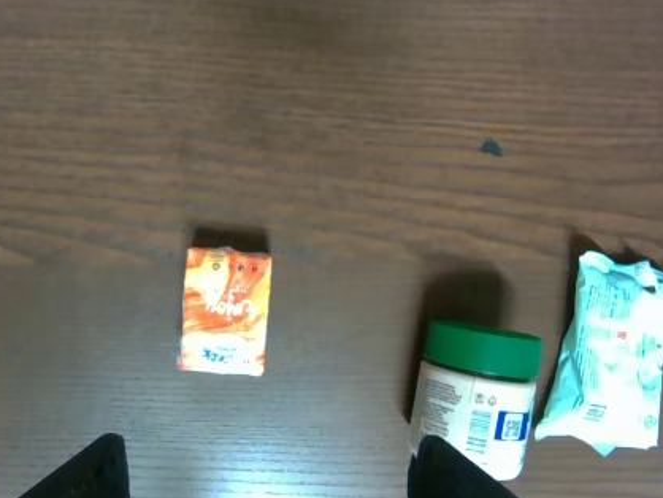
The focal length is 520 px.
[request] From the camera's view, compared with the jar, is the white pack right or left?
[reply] Right
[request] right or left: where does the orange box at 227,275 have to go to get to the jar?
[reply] Right
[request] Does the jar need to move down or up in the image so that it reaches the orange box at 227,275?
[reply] Up
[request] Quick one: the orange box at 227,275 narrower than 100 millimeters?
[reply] Yes
